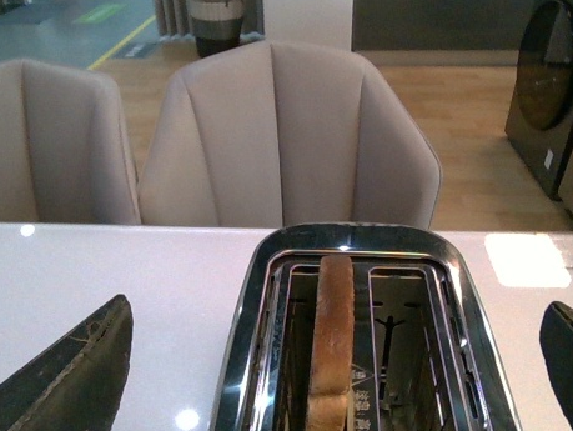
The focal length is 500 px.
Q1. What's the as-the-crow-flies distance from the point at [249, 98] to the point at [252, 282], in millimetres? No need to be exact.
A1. ~575 millimeters

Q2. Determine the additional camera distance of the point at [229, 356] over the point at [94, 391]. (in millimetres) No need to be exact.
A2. ~197 millimeters

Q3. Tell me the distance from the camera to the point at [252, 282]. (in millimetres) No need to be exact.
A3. ~332 millimeters

